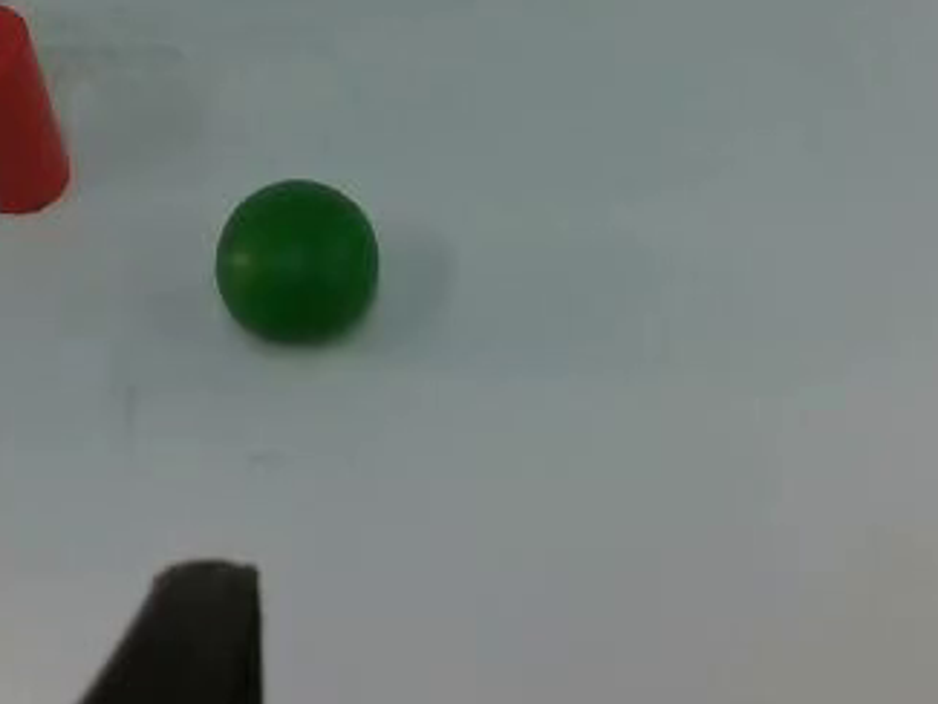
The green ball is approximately 4 centimetres in width.
